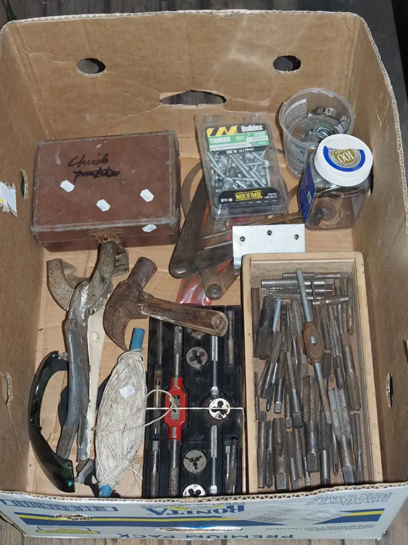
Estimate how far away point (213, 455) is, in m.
1.023
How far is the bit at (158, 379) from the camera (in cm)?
107.2
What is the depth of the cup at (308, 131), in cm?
117.1
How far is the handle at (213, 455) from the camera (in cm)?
102.7
